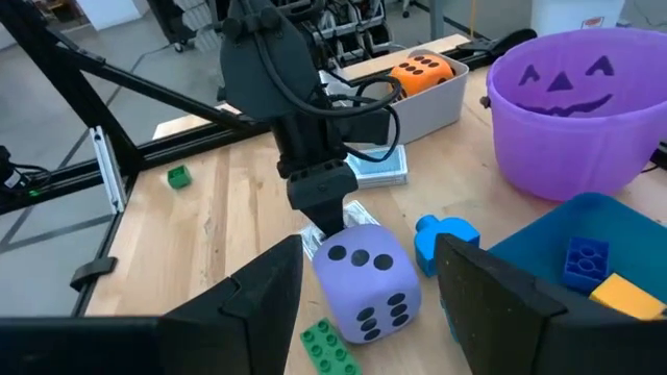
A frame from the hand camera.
How much farther forward along the gripper's pointing direction is the yellow brick near (617, 293) than the fingertips?
A. 0.13 metres B. 0.18 metres
A
From the tips of the fingers, how far forward along the approach axis is the blue brick near (587, 260)?
A. 0.31 metres B. 0.17 metres C. 0.09 metres D. 0.05 metres
B
Determine the lateral and vertical displacement of the end effector required to align it with the yellow brick near (617, 293) in the tool frame.
A. right: 0.22 metres; up: 0.12 metres B. left: 0.22 metres; up: 0.12 metres C. left: 0.22 metres; down: 0.12 metres D. right: 0.22 metres; down: 0.12 metres
D
